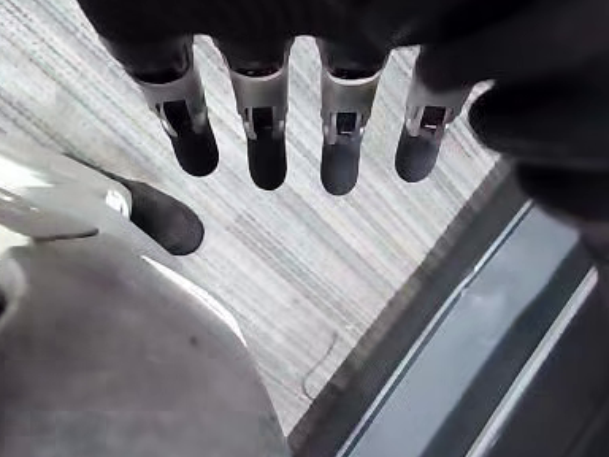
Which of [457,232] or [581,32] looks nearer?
[581,32]

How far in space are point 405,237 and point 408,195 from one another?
0.201ft

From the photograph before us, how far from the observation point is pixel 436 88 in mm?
83

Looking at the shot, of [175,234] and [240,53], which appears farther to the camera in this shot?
[175,234]

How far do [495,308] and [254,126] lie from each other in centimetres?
56.5

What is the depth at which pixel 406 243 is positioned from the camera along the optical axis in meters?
0.735

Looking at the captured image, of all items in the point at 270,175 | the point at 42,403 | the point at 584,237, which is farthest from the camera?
the point at 270,175

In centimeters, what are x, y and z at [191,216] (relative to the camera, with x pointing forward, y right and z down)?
(59.6, -13.5, -1.2)

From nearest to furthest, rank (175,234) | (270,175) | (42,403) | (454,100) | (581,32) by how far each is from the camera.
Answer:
1. (581,32)
2. (42,403)
3. (454,100)
4. (270,175)
5. (175,234)

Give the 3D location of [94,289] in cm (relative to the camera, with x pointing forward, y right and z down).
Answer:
(15.4, -6.6, 2.0)

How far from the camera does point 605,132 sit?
0.062 meters

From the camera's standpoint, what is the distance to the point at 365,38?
86 millimetres

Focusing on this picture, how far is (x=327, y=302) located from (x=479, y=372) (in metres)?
0.232

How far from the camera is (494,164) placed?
2.562 ft

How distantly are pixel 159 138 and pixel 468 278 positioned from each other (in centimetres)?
42.1

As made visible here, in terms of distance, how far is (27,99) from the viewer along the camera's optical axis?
1.807 feet

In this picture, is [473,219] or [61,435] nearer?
[61,435]

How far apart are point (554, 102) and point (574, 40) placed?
1.0 centimetres

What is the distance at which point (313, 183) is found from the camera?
677 millimetres

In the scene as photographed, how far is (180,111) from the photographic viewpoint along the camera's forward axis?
0.454 ft

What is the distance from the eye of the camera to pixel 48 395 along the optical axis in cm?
10.2

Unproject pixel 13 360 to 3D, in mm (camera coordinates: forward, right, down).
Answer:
(108, -65, 30)

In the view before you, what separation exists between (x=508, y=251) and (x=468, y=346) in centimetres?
13.8
